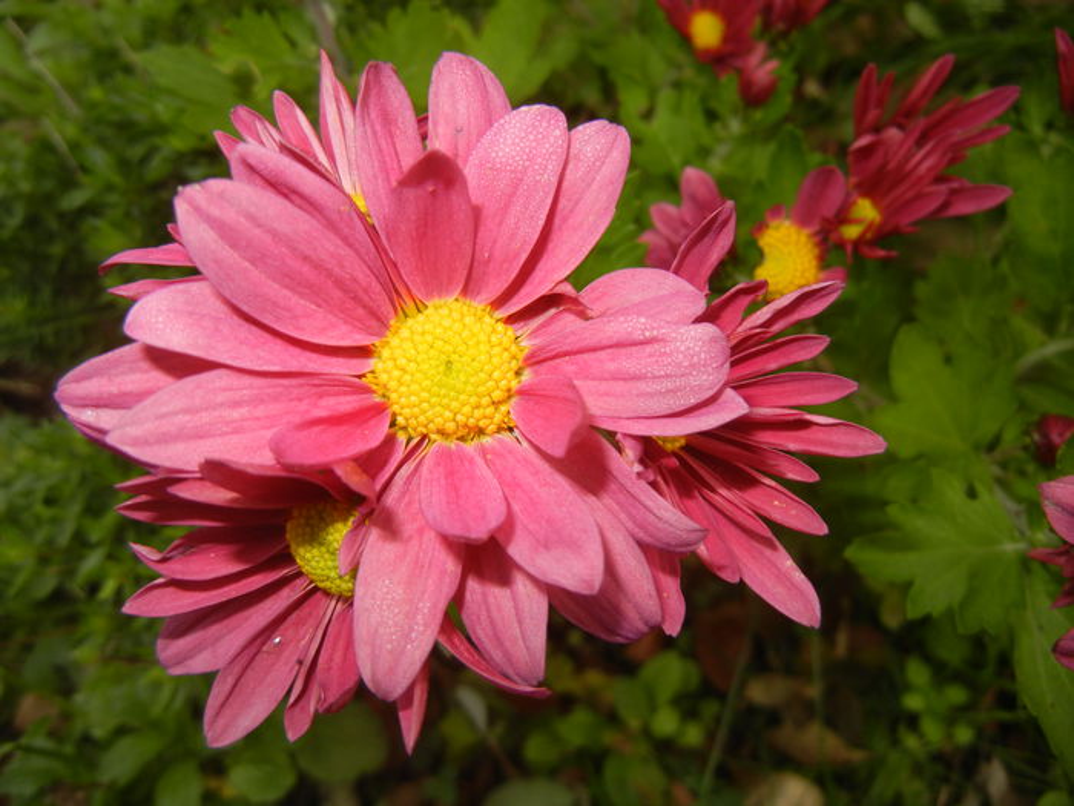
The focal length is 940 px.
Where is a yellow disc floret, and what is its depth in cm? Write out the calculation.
Position in the image: (448, 372)
Endpoints: (365, 376), (520, 367)
Apparent span = √((520 - 365)² + (376 - 367)²) = 155 px
Actual span ≈ 1.6 cm
Depth = focal length × actual span / apparent span = 940 × 1.6 / 155 = 9.7 cm
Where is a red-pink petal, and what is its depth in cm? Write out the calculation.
Position in the image: (459, 492)
Endpoints: (431, 445), (487, 536)
Apparent span = √((487 - 431)² + (536 - 445)²) = 107 px
Actual span ≈ 1.0 cm
Depth = focal length × actual span / apparent span = 940 × 1.0 / 107 = 8.8 cm
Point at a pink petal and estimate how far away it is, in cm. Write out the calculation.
Position in the image: (229, 416)
Endpoints: (109, 441), (367, 389)
Apparent span = √((367 - 109)² + (441 - 389)²) = 263 px
Actual span ≈ 2.4 cm
Depth = focal length × actual span / apparent span = 940 × 2.4 / 263 = 8.6 cm
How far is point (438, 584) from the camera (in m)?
0.09
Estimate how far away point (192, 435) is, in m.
0.09
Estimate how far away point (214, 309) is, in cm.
9.0
